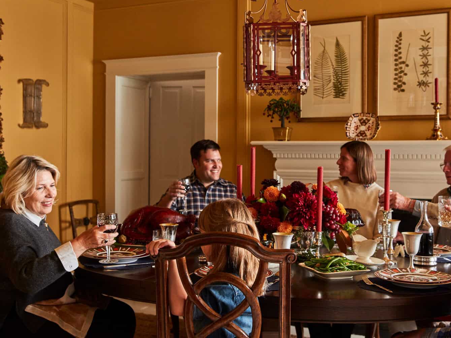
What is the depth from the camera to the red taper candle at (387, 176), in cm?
218.8
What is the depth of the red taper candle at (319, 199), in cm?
204.7
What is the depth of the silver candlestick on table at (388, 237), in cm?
225.4
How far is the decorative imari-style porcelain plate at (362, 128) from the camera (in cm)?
421.5
